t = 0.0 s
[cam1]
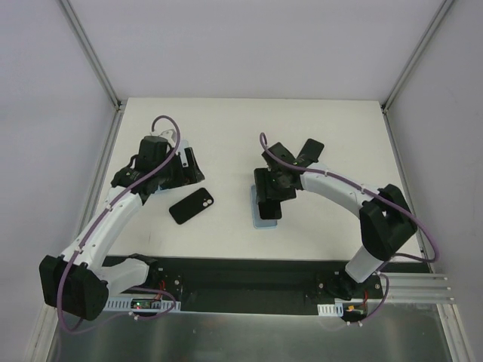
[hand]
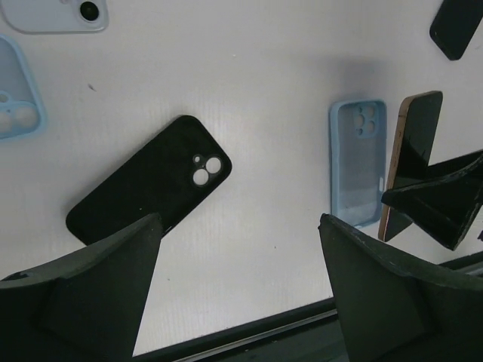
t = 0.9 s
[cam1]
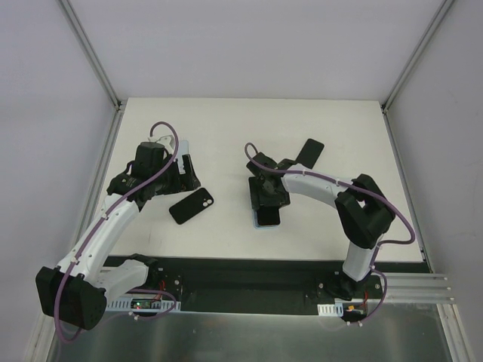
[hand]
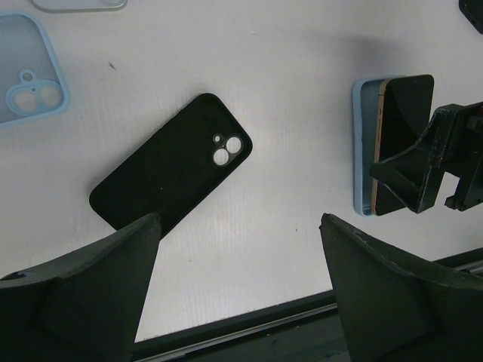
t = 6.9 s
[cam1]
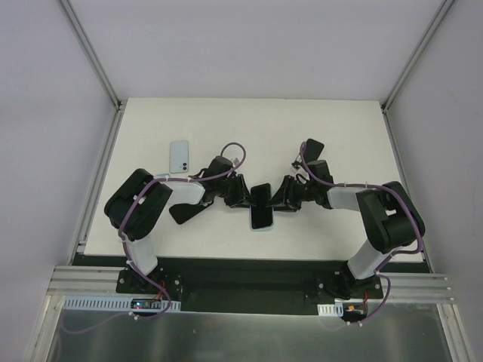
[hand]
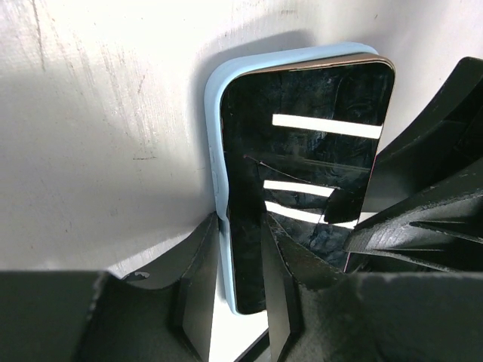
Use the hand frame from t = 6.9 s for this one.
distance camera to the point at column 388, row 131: 0.28 m
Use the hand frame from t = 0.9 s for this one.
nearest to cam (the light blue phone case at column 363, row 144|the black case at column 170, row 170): the black case
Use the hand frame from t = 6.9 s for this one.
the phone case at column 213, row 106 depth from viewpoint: 0.11 m
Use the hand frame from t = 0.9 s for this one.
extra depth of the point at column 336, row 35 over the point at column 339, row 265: 0.19 m
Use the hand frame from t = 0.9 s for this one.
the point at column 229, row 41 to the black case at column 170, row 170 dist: 0.13 m
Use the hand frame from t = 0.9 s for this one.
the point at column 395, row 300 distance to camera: 0.08 m
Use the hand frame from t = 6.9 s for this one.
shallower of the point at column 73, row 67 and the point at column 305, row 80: the point at column 73, row 67
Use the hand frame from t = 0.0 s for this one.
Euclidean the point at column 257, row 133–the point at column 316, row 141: 0.08 m
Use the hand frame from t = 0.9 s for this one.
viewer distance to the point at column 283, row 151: 0.32 m
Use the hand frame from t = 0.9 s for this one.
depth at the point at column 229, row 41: 0.28 m
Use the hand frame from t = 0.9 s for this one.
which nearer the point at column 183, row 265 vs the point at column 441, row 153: the point at column 441, row 153
